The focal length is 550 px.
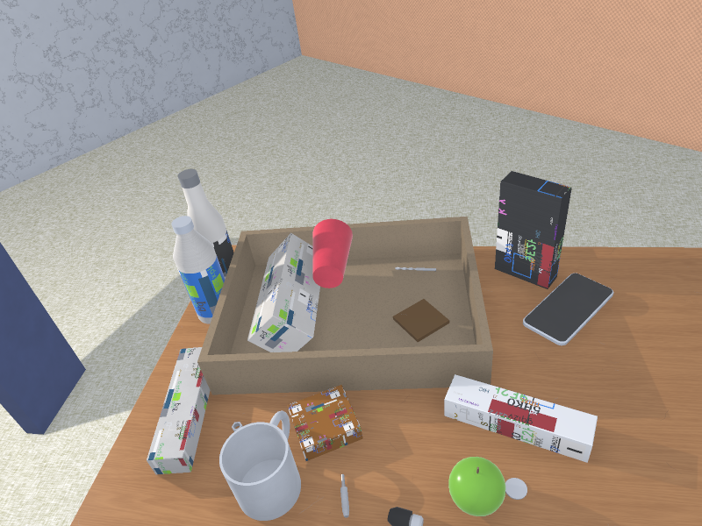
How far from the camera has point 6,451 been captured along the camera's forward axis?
70.92 inches

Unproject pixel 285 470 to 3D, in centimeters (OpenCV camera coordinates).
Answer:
(-7.4, 23.5, 61.9)

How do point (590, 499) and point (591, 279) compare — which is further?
point (591, 279)

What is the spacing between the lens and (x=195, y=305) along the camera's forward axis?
897 mm

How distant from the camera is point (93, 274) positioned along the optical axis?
8.144 feet

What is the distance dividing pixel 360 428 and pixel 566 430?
0.250 meters

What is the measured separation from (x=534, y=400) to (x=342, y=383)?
0.841 ft

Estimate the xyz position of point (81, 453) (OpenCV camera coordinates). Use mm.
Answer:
(-869, 615, 1759)

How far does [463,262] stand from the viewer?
92.5 cm

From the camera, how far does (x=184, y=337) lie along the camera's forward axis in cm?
90.0

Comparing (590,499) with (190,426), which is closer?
(590,499)

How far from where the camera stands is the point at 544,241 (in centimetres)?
83.4

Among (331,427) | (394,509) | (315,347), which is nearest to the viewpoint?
(394,509)

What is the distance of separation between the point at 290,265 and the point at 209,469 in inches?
12.53

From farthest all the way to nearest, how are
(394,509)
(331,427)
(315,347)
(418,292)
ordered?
(418,292) → (315,347) → (331,427) → (394,509)

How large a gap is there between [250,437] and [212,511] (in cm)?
10.0

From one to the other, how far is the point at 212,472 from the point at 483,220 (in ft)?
6.439

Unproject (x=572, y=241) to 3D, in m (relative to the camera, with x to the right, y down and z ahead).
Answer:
(0.920, -0.089, 2.268)

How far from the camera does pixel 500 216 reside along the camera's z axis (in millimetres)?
863

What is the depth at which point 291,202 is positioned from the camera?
2.751 meters

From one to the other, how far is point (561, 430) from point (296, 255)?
1.520ft

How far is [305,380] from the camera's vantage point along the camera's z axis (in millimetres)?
769

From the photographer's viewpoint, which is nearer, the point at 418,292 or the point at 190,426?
the point at 190,426
